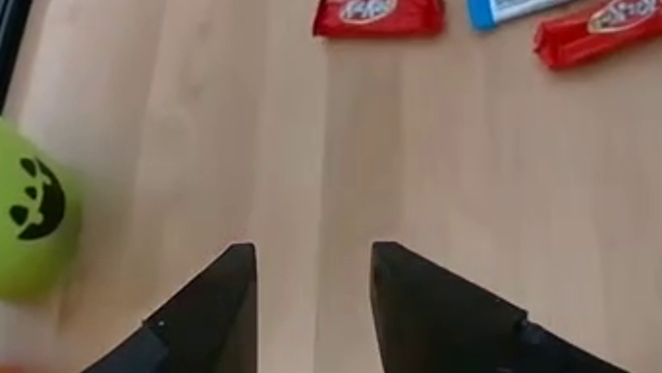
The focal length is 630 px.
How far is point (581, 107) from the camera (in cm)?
31.9
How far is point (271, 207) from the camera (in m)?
0.38
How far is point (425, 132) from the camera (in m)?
0.35
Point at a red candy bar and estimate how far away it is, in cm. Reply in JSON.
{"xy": [392, 12], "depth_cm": 37.8}
